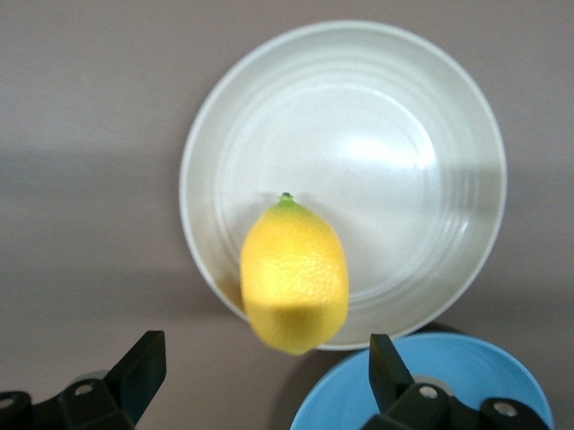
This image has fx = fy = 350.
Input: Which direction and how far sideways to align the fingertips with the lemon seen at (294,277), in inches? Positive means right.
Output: 0.5
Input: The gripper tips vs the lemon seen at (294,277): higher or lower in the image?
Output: lower
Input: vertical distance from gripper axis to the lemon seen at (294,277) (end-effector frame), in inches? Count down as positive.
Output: -1.2
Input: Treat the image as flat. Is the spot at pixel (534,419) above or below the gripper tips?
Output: below
